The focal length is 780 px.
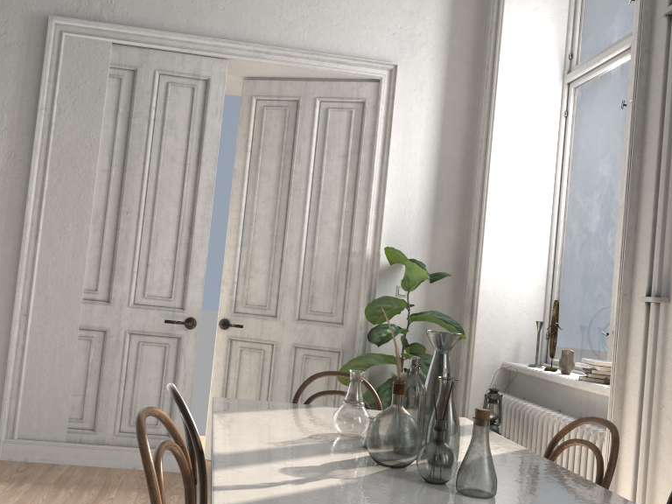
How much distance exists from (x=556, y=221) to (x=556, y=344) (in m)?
0.87

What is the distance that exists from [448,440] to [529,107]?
3521 mm

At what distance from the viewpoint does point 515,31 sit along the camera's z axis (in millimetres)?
5269

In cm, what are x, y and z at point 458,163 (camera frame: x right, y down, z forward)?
(87, -63, 554)

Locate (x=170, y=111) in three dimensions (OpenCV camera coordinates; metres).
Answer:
(-1.13, -0.96, 5.28)

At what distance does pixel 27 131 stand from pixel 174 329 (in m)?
1.63

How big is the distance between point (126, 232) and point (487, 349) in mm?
2528

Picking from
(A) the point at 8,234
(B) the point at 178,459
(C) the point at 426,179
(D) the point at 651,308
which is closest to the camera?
(B) the point at 178,459

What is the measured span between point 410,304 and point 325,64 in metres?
1.78

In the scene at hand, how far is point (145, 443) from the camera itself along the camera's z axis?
1.74 m

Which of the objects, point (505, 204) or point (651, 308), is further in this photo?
point (505, 204)

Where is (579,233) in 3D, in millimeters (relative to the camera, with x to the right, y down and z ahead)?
(1532, -118, 4926)

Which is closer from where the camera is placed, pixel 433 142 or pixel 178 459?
pixel 178 459

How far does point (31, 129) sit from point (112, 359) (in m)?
1.62

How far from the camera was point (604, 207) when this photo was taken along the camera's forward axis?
4.65 metres

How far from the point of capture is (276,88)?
5683 millimetres

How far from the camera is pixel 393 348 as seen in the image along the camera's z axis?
540cm

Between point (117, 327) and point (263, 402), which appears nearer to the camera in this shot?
point (263, 402)

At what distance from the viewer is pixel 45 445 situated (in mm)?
4984

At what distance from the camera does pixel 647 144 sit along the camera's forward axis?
3285 mm

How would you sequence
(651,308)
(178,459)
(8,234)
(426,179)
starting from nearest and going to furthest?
1. (178,459)
2. (651,308)
3. (8,234)
4. (426,179)

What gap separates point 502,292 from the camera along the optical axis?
5.17 metres

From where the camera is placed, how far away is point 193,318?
5209 mm
